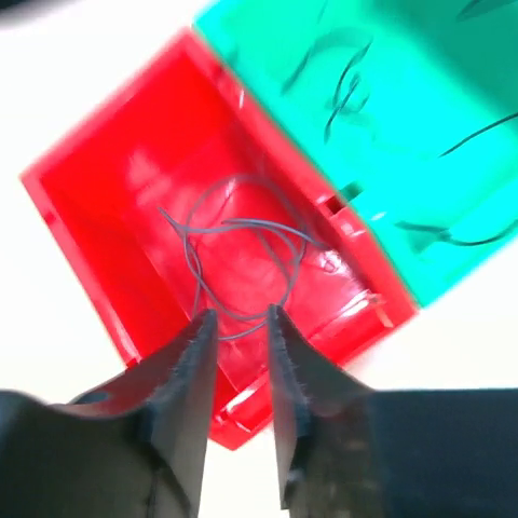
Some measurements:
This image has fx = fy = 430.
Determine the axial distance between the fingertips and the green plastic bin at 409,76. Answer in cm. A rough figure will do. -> 17
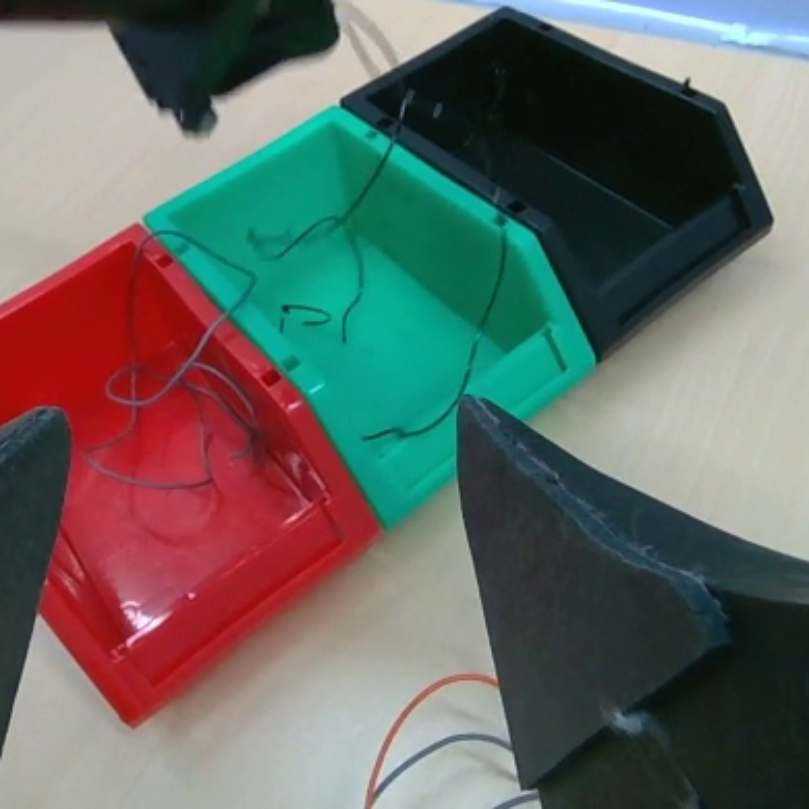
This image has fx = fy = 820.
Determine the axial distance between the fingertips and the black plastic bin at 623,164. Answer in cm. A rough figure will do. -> 26
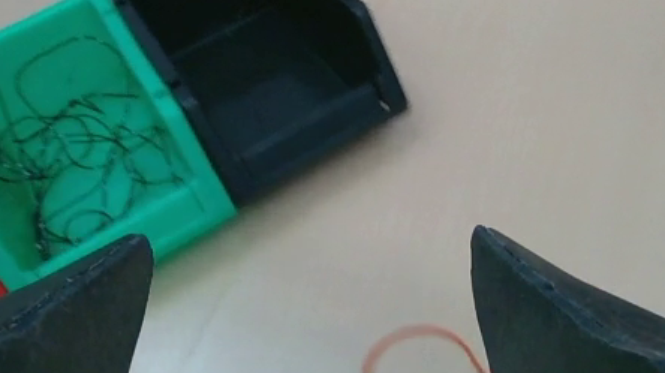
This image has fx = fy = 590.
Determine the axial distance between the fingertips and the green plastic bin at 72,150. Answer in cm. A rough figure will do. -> 19
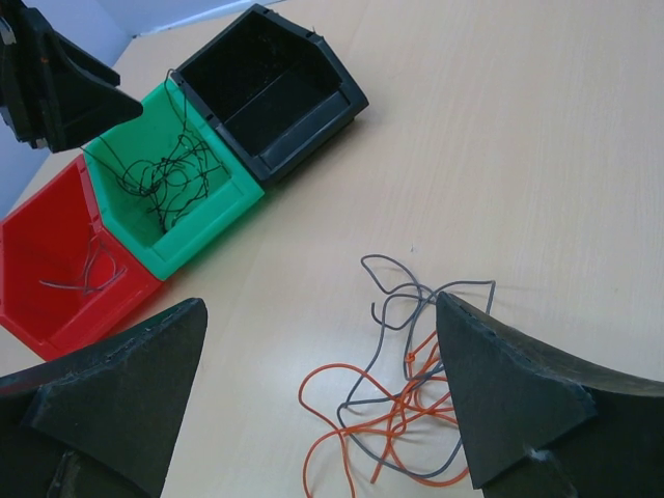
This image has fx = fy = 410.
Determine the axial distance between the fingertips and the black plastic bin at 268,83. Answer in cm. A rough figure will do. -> 37
